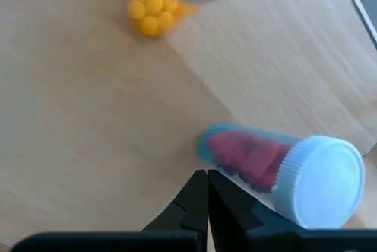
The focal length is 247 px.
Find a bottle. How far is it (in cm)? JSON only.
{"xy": [284, 171], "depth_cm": 7.1}
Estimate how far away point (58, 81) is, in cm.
10.0
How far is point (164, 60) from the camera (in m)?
0.109
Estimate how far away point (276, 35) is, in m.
0.121
